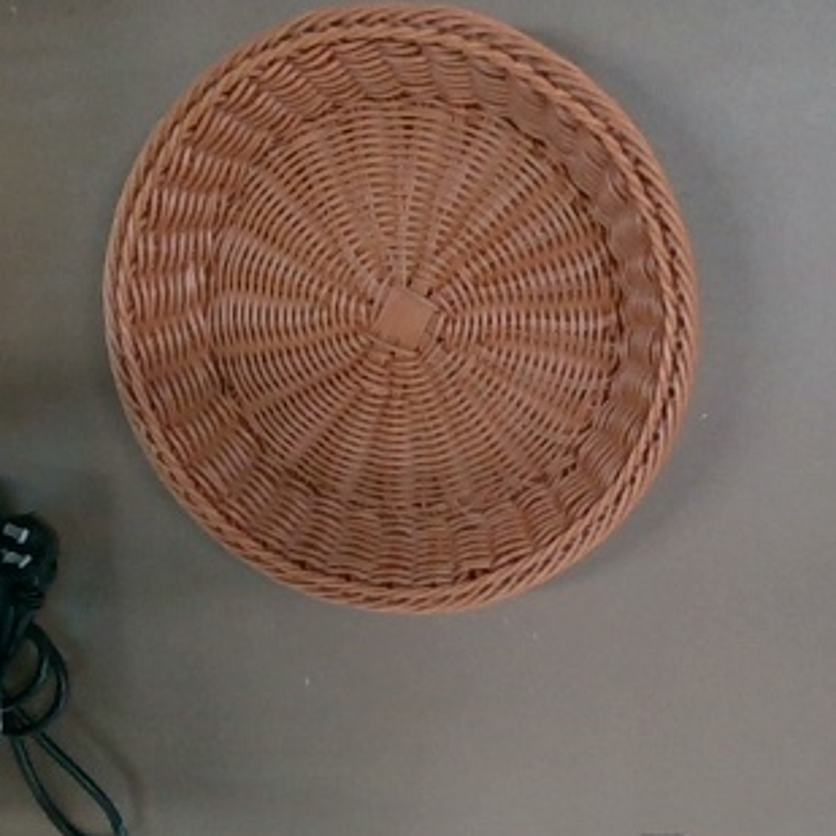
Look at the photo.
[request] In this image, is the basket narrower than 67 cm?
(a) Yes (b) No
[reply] a
